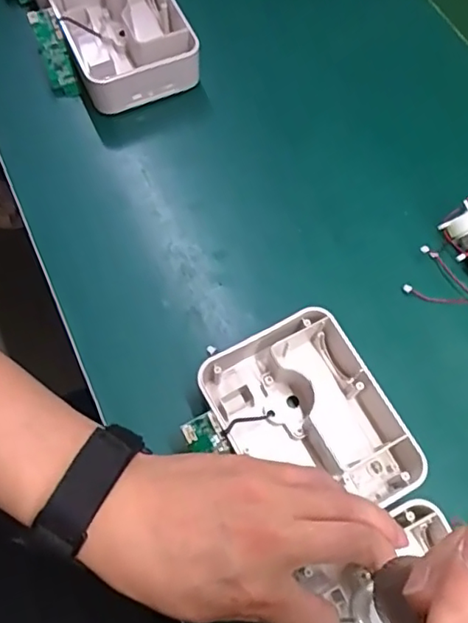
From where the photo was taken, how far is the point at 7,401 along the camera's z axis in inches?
11.79

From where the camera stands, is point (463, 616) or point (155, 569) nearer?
point (463, 616)

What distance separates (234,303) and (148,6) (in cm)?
31.3

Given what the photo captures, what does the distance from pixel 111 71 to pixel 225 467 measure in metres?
0.343

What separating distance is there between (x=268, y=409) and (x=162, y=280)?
0.125m

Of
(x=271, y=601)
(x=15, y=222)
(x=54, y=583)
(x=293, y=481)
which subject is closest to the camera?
(x=271, y=601)

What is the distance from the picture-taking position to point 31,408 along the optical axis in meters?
0.300

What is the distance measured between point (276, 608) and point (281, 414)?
0.441 feet

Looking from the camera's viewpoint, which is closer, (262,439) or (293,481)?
(293,481)

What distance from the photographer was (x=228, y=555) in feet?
0.873

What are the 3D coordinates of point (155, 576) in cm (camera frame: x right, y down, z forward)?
(-3.7, 12.4, 26.9)

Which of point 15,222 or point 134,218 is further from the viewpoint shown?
point 15,222

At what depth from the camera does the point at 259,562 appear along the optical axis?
0.880 ft

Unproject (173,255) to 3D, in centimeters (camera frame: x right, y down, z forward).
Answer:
(-4.6, -4.3, 43.4)

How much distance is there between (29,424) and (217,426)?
110 millimetres

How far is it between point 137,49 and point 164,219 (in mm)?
155

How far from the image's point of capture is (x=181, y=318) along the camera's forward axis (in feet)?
1.367

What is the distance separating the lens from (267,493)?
288mm

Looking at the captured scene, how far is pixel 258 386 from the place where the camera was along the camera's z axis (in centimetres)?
38.4

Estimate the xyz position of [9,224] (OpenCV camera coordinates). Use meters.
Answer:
(-0.498, -0.193, 1.262)

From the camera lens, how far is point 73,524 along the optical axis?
27.4 centimetres

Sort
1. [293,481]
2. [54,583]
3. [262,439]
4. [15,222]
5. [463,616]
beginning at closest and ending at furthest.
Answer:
[463,616], [293,481], [262,439], [54,583], [15,222]

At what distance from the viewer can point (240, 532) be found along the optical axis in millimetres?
271
